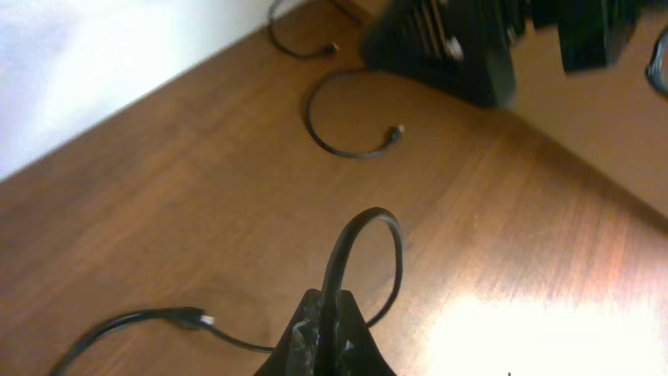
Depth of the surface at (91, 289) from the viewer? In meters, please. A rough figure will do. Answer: Roughly 0.36 m
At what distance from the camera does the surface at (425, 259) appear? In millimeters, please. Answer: Roughly 461 mm
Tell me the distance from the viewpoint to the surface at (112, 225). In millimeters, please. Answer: Roughly 390 mm
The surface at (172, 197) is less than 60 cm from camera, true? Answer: Yes
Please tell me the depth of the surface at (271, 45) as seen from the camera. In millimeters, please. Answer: Roughly 588 mm
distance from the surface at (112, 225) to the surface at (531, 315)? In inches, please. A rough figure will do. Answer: Roughly 22 in
